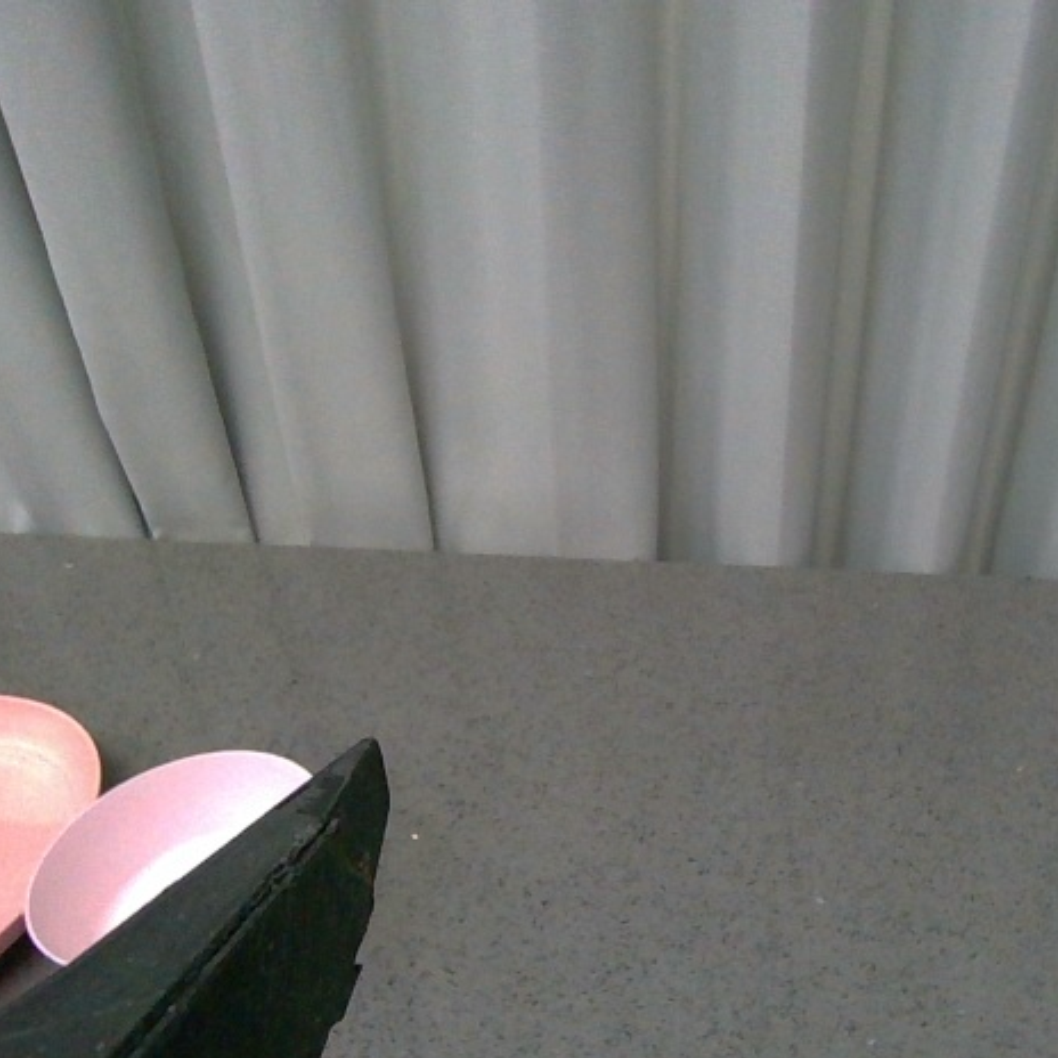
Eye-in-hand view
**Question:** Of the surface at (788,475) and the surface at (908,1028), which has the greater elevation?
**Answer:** The surface at (788,475) is higher.

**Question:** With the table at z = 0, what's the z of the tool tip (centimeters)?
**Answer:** The drop is 29.0 cm.

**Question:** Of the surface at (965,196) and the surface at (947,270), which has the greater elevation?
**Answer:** The surface at (965,196) is higher.

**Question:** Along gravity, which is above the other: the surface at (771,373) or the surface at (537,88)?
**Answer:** The surface at (537,88) is higher.

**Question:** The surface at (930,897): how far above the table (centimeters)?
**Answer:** Its height is 0.0 cm.

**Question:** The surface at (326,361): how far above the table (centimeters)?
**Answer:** It's 16.1 cm up.

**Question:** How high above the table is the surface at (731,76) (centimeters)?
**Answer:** Its height is 33.8 cm.

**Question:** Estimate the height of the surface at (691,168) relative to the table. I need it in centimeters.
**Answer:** Its height is 28.3 cm.

